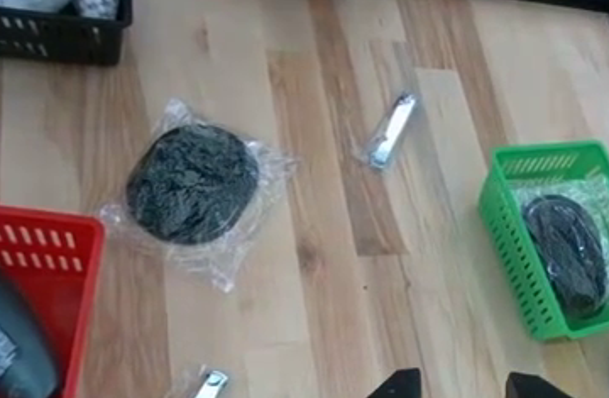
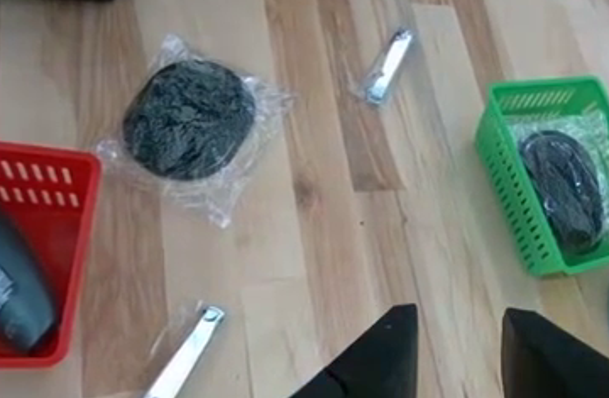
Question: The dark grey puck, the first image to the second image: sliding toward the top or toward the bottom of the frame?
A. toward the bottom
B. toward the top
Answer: B

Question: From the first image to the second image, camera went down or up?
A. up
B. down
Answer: B

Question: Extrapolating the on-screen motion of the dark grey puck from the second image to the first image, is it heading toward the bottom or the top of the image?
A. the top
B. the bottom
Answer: B

